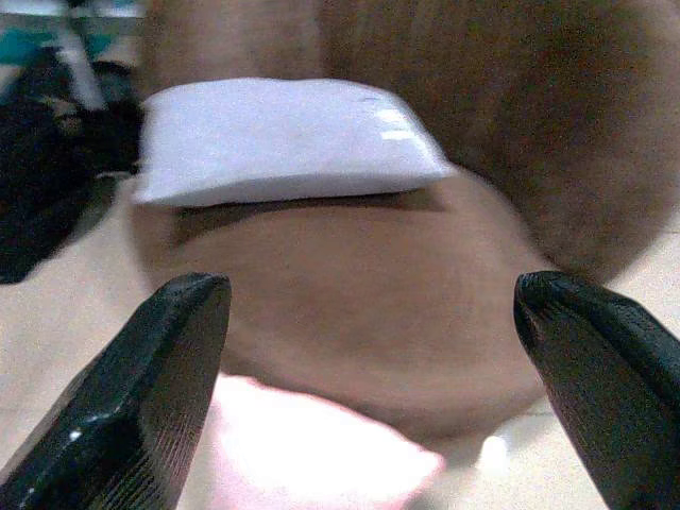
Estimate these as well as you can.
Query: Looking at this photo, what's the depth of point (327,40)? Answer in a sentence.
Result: Point (327,40) appears at a camera distance of 80.7 cm.
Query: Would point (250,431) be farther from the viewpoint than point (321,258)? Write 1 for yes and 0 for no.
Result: 0
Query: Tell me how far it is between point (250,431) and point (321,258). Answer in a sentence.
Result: As the crow flies, point (250,431) to point (321,258) is 23.3 cm.
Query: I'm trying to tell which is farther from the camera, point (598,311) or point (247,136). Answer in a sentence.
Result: Of point (598,311) and point (247,136), the more distant from the viewpoint is point (247,136).
